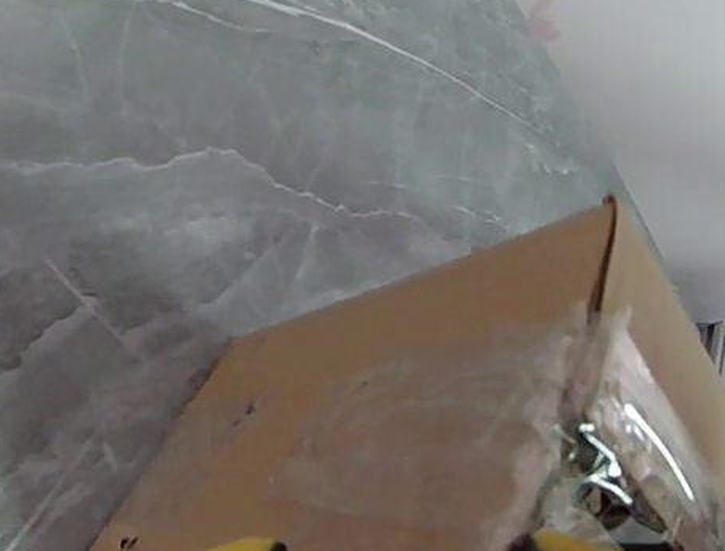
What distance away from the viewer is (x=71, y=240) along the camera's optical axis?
221 millimetres

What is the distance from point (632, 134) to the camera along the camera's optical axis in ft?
1.962

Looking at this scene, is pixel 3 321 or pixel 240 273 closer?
pixel 3 321

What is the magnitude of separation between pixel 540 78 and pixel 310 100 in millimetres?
255

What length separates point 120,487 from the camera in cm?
20.9

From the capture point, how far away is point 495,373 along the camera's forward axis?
0.130 m

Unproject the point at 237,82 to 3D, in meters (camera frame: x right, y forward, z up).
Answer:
(-0.058, 0.292, 0.087)

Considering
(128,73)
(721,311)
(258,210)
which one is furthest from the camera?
(721,311)

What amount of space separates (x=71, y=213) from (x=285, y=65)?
13.9cm

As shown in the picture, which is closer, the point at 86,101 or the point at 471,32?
the point at 86,101

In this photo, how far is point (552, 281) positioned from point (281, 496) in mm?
77

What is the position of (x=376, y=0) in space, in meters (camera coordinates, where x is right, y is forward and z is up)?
(0.007, 0.381, 0.166)

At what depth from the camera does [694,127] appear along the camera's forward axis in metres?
0.562

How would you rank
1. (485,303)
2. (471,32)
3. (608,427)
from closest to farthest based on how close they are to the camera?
(608,427) → (485,303) → (471,32)

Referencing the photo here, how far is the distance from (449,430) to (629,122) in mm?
555

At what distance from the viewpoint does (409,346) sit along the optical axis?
6.32 inches

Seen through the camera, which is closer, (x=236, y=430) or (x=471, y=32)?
(x=236, y=430)

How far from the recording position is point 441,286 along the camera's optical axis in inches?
6.79

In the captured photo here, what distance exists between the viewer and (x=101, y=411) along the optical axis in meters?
0.212

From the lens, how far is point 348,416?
6.07 inches

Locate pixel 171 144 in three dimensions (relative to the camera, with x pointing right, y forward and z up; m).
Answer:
(-0.079, 0.260, 0.052)

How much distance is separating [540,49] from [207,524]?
480 mm

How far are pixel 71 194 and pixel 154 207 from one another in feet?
0.113
